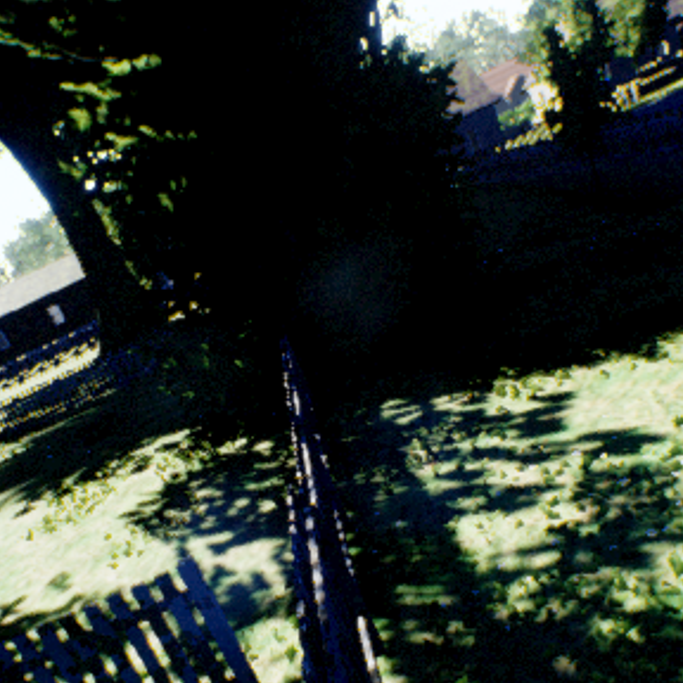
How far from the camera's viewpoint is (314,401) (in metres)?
12.9

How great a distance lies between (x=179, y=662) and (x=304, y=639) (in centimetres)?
266

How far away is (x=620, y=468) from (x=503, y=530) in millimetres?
1188

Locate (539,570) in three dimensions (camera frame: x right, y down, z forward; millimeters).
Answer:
(1528, 1810, 5880)

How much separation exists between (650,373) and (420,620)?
4351 mm

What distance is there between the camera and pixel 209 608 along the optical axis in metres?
5.41

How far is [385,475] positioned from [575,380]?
8.50ft

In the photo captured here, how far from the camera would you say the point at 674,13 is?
66904 mm

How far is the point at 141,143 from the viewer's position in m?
12.6

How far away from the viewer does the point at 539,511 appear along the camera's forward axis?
22.1 ft

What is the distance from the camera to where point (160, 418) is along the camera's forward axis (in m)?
17.8

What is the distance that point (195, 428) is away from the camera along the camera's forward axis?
50.2 feet

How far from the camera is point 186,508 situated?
10.6 meters

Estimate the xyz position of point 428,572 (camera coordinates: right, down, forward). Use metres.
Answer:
(0.73, 2.03, 6.48)

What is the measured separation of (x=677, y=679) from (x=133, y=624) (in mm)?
3629

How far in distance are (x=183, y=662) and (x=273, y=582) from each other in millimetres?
2050

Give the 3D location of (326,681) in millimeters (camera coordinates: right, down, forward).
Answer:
(-76, 1551, 3305)

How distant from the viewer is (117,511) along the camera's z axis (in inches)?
474
